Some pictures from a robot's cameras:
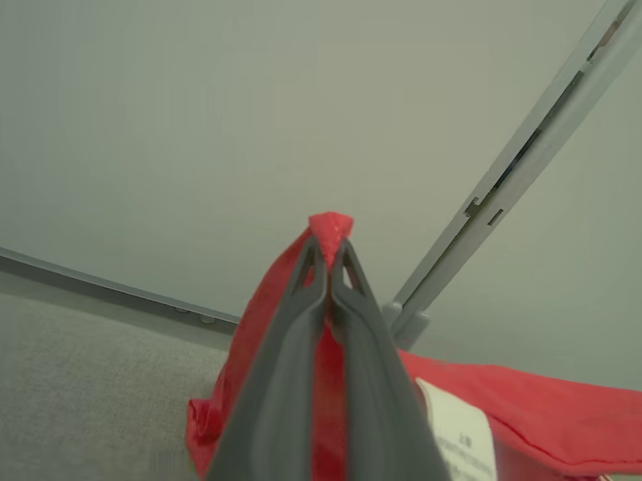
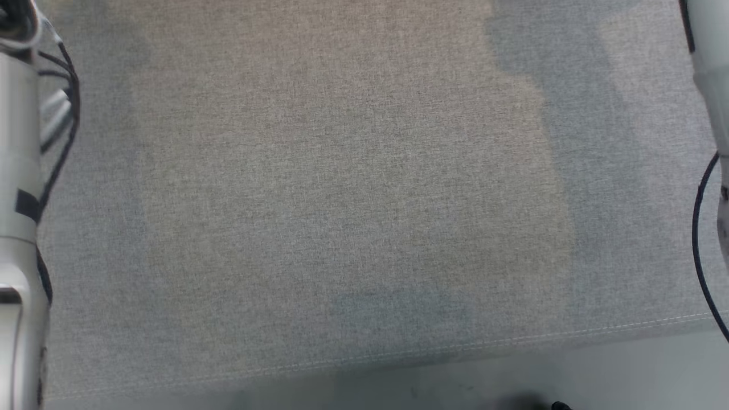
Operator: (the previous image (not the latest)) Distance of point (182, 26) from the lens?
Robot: Roughly 408 millimeters.
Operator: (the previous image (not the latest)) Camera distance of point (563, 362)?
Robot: Looks like 733 millimeters.
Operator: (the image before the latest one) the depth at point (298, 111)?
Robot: About 466 millimeters.
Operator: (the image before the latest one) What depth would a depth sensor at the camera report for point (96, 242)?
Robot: Point (96, 242) sits about 556 millimeters away.
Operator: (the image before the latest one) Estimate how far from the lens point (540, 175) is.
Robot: 527 millimeters.
